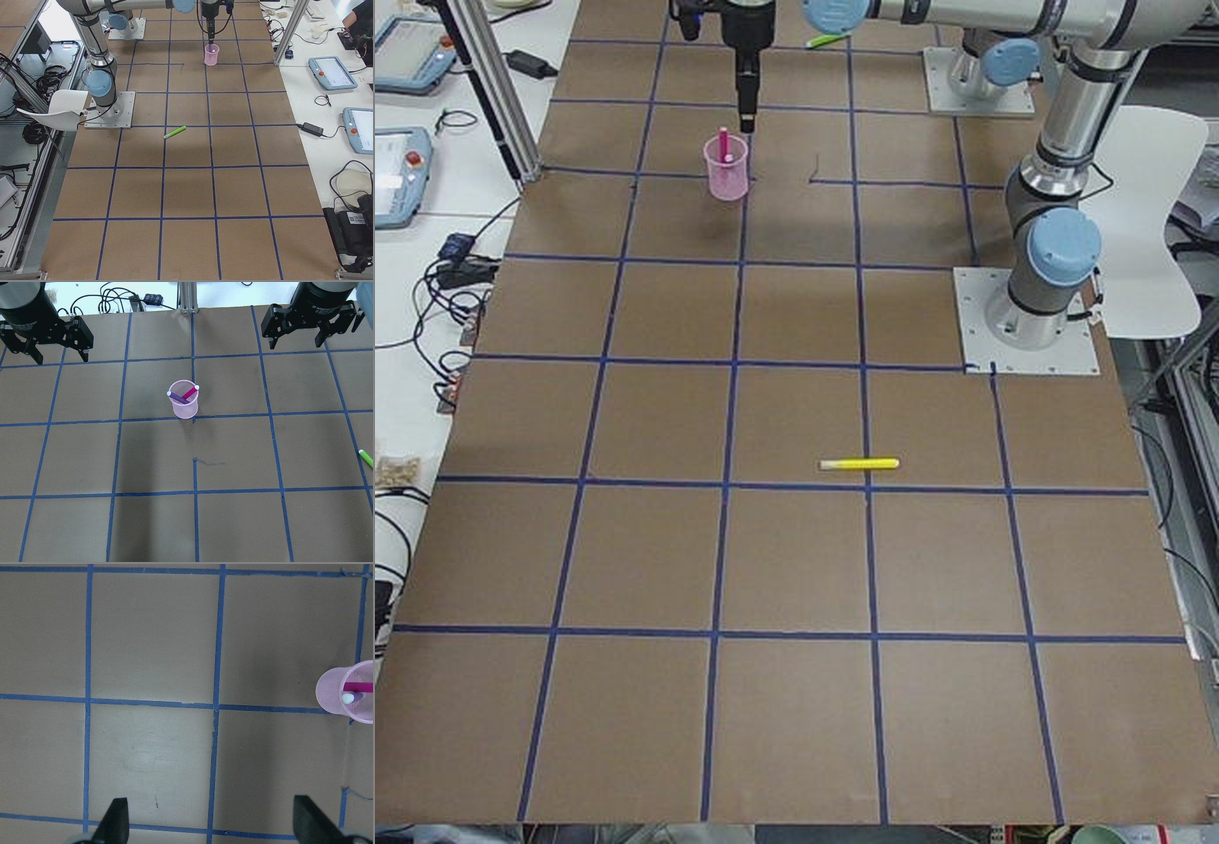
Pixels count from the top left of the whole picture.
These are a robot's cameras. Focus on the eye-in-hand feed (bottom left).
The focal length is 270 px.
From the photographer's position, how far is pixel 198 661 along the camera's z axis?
49.0 centimetres

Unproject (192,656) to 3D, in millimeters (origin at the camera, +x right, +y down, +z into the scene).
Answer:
(8, -87, 490)

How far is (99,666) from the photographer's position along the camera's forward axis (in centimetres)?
50.1

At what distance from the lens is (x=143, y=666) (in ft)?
1.63

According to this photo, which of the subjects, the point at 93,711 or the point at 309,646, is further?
the point at 93,711

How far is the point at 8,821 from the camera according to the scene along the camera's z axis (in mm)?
534

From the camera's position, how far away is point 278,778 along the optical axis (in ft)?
1.63

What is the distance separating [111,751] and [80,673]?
157 mm

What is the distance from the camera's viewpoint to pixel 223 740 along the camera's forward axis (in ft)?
1.63

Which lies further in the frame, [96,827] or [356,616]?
[96,827]

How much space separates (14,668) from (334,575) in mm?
605

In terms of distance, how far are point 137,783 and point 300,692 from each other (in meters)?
0.34

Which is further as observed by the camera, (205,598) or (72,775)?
(72,775)

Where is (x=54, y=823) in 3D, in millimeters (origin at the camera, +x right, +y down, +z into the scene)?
(-262, 233, 529)

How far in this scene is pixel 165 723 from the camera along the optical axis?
50.2 centimetres

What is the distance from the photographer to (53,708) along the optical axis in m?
0.51

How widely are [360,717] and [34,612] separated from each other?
0.58m
